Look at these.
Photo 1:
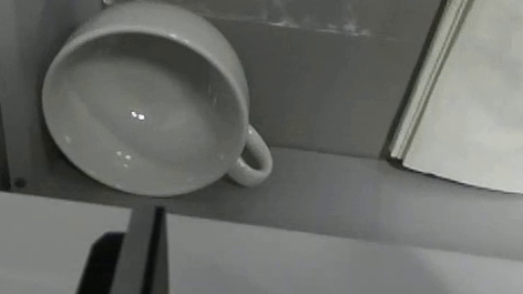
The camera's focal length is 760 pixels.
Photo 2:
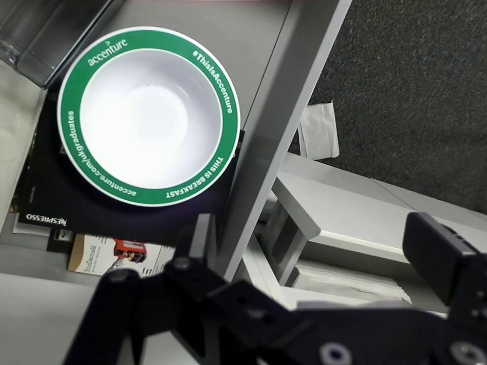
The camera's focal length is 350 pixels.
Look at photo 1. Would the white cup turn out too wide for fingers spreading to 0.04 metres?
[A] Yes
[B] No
A
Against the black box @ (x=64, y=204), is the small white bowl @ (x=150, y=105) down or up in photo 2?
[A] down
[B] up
B
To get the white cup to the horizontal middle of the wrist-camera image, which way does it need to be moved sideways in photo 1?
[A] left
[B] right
B
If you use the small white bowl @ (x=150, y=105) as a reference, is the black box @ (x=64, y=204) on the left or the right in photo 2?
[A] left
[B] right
A
